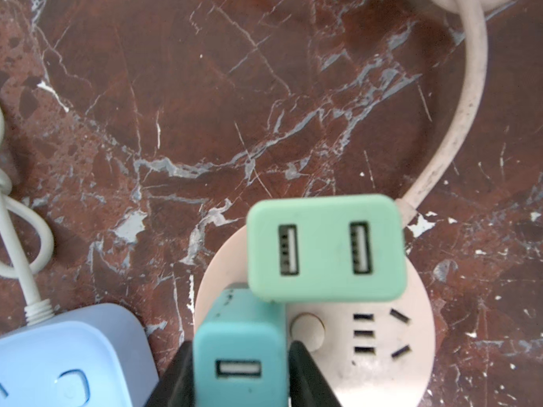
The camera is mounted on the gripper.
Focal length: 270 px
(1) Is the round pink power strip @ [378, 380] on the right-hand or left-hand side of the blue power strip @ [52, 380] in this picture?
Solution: right
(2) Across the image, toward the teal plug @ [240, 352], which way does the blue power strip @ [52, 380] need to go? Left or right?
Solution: right
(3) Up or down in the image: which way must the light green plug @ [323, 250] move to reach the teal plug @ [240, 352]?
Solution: down
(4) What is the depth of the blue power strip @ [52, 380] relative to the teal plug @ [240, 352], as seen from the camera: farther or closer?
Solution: farther
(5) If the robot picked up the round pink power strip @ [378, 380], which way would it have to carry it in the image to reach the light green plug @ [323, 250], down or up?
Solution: up
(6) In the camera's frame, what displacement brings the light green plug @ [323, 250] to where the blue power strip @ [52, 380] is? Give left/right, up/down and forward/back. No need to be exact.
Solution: left by 11 centimeters / down by 7 centimeters / forward by 6 centimeters
